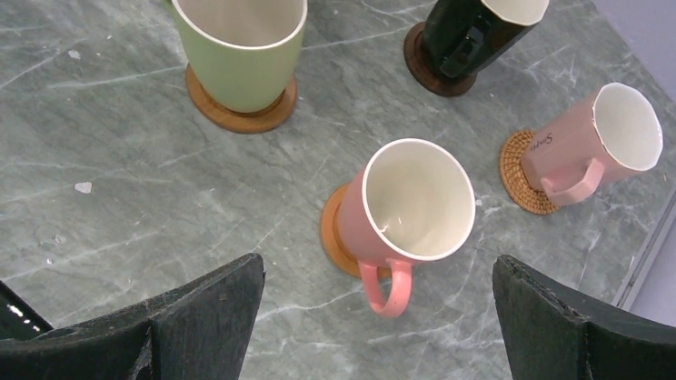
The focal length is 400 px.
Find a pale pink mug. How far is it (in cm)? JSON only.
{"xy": [598, 145], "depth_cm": 32.3}
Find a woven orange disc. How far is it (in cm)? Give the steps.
Pixel: (531, 199)
Edge pixels: (511, 135), (537, 214)
Span in pixels = √((537 − 511)² + (214 − 135)²) = 83 px
Real span ≈ 9.1 cm
Distance from the camera = focal length × real span ÷ span in pixels = 400 × 9.1 ÷ 83 = 43.9 cm
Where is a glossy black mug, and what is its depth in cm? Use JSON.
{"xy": [474, 27], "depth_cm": 32.5}
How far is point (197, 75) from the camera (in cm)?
28.2
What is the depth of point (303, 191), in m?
0.340
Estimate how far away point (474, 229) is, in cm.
39.7
